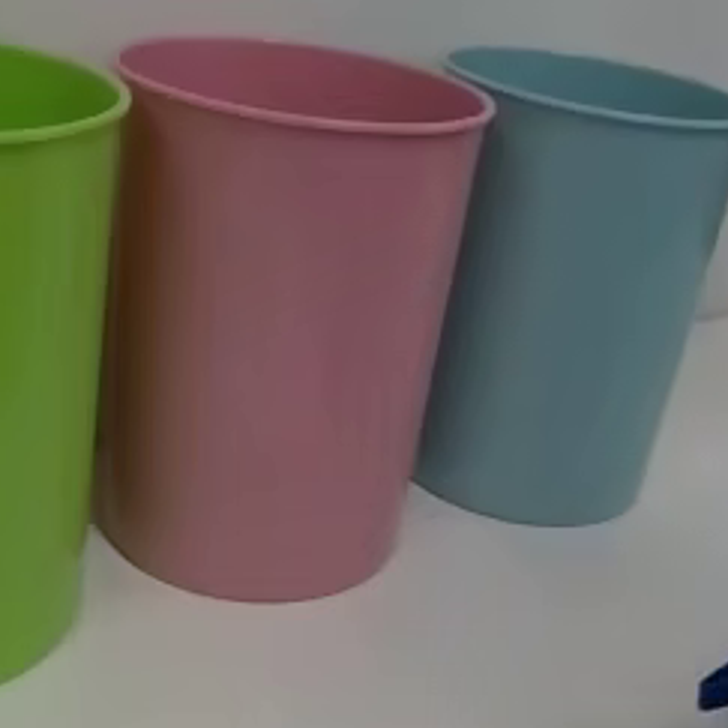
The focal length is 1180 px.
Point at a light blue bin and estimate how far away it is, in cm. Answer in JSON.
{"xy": [591, 232], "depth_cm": 54.8}
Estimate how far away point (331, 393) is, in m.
0.483
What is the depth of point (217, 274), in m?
0.459
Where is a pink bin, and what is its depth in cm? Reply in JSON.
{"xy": [283, 271], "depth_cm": 45.4}
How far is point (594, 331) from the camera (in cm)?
56.6
